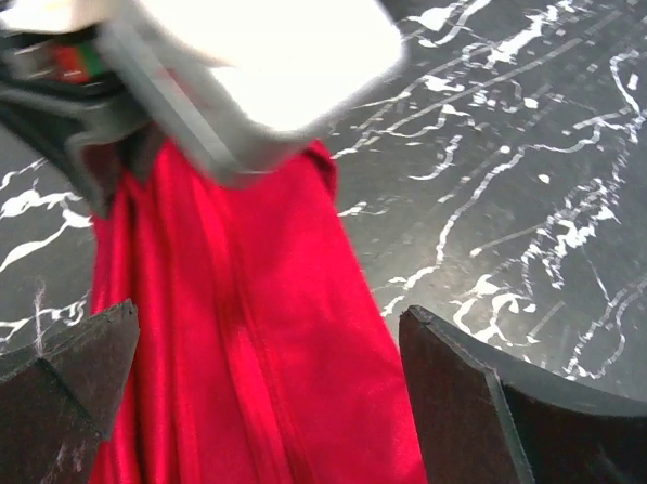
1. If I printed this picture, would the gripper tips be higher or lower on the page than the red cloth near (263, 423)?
higher
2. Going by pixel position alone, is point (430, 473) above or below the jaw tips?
below
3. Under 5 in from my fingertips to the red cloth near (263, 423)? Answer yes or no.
yes
